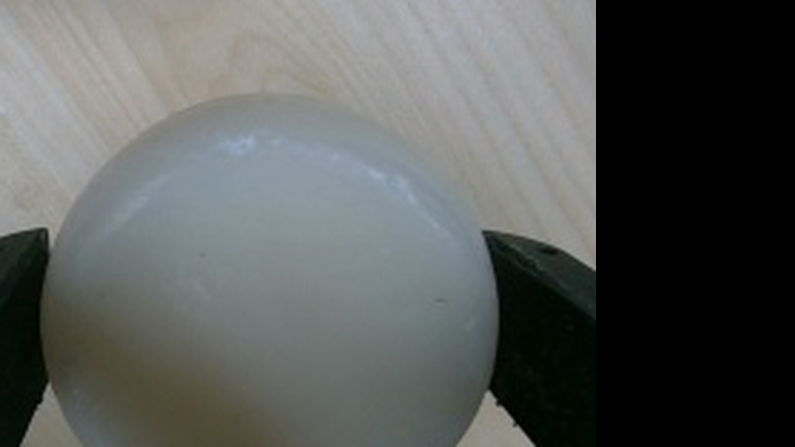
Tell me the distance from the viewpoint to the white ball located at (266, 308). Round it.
8 cm

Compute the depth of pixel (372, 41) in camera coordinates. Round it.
18 cm

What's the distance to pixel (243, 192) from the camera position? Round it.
7 cm

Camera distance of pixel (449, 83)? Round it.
19 cm

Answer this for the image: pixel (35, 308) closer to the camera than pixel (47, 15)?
yes

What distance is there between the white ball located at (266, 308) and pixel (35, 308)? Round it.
3 cm

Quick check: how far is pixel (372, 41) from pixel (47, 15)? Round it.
9 cm

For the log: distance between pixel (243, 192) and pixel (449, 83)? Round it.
13 cm

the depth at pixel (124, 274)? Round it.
8 cm

